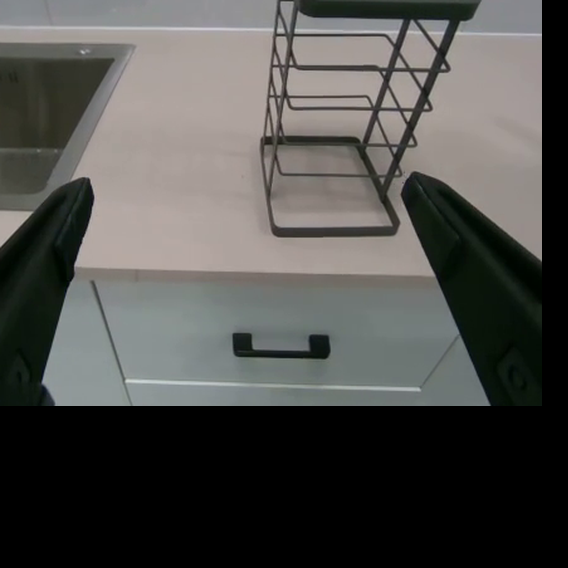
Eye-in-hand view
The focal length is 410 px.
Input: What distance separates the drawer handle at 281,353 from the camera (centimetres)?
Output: 43.2 cm
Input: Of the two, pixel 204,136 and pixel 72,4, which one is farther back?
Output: Pixel 72,4
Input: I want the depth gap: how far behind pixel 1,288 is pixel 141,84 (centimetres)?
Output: 49.9 cm
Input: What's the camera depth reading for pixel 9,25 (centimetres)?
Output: 74.5 cm
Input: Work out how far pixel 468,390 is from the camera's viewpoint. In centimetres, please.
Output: 54.3 cm
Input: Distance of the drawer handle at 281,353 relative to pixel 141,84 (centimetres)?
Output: 41.0 cm
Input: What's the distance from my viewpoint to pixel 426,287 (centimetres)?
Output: 35.6 cm
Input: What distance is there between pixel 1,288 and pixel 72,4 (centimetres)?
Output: 83.0 cm
